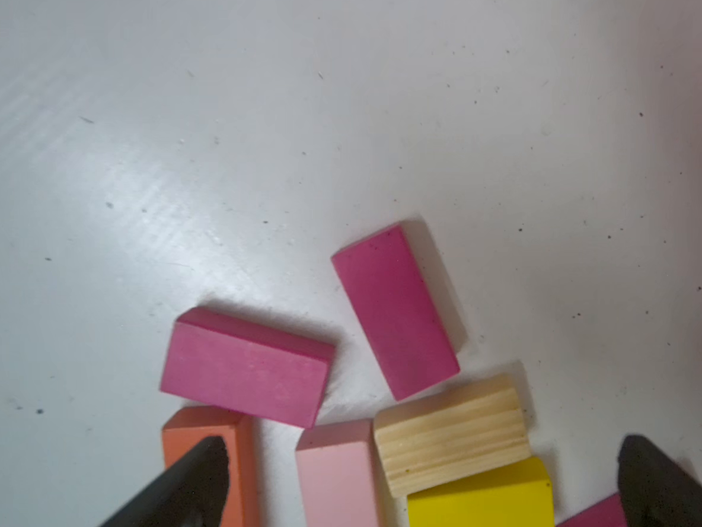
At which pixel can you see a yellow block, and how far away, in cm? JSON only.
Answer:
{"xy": [481, 514], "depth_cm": 16.7}

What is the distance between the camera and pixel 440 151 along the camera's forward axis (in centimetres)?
15.8

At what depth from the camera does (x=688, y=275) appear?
156 mm

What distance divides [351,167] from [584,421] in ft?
0.484

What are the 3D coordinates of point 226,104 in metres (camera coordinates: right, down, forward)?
(-0.047, -0.058, 0.162)

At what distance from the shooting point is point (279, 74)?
159mm

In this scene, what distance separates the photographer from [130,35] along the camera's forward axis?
162 millimetres

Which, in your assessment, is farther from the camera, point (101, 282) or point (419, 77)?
point (101, 282)

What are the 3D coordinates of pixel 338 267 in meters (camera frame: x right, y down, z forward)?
(-0.003, 0.001, 0.155)

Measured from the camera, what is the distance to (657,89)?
0.145 metres

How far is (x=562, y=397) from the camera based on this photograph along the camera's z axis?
0.556 ft

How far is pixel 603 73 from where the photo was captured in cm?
14.7

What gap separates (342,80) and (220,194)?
6.5 centimetres

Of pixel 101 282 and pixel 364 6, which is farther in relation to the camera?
pixel 101 282

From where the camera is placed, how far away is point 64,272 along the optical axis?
0.586 feet

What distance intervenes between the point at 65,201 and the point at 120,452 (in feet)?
0.324

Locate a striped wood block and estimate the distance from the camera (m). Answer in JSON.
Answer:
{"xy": [449, 435], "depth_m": 0.163}
